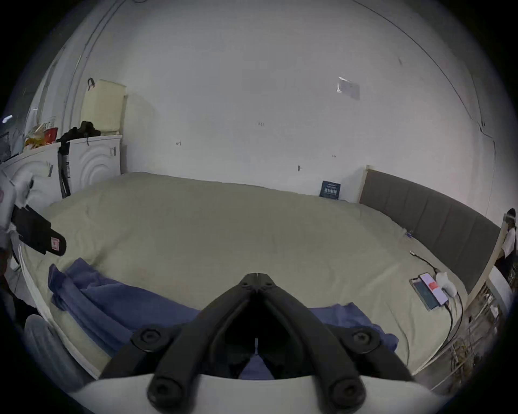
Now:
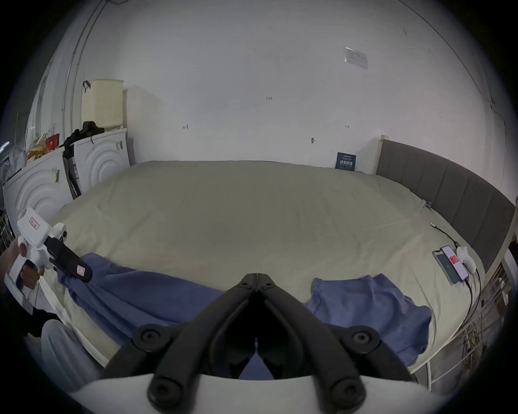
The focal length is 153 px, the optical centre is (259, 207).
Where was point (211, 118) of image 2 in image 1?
[204, 138]
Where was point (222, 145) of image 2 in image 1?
[212, 165]
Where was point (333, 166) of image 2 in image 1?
[317, 194]
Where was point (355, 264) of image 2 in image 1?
[327, 292]
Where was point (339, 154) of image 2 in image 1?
[324, 182]
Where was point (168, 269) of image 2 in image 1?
[150, 284]
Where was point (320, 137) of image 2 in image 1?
[306, 166]
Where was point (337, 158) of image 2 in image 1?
[322, 186]
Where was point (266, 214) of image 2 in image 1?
[246, 240]
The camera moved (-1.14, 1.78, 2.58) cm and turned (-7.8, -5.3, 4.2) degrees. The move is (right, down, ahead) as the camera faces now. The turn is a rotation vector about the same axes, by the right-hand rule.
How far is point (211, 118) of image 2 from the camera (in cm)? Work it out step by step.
Match in image 1: (204, 138)
Lens distortion: too large to triangulate
Depth by eye ≈ 97.5 cm
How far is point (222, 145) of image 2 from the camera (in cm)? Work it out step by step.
Match in image 1: (212, 165)
Lens distortion: small
Without the rotation = (212, 165) rotated by (7.8, 5.3, -4.2) degrees = (222, 146)
Parallax in y = 146 - 145 = 1 px, too small to triangulate
Depth by eye ≈ 107.0 cm
